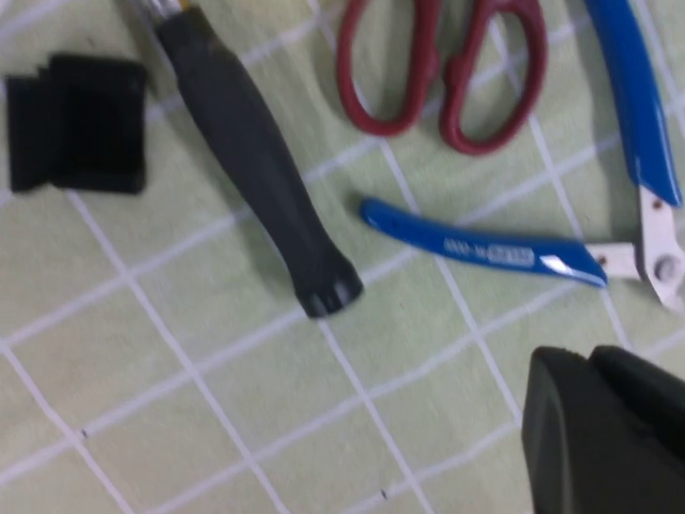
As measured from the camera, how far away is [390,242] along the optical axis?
0.228 meters

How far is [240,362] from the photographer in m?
0.232

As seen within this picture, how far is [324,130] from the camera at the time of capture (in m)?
0.215

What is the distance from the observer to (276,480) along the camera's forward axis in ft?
0.810

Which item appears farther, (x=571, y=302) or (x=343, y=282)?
(x=571, y=302)

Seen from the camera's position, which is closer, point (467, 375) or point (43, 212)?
point (43, 212)

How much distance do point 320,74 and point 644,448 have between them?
16.3cm

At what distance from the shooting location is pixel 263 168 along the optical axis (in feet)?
0.645

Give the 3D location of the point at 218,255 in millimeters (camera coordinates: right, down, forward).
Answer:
(-41, -6, 222)

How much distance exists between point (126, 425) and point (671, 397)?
0.624 feet

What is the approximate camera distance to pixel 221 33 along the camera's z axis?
204 mm

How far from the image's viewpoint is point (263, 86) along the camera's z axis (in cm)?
20.9

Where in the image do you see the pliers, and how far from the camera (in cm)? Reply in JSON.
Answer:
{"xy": [514, 252], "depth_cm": 22.5}

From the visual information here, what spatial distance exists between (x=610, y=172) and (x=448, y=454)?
12.1 cm

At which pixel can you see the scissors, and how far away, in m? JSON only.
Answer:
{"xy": [423, 66], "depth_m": 0.207}

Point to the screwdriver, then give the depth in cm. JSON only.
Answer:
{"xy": [252, 162], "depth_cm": 19.5}

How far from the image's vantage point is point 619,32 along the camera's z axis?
0.693ft

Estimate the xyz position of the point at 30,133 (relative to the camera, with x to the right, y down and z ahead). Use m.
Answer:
(-0.082, -0.037, 0.174)

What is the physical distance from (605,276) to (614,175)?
0.036m
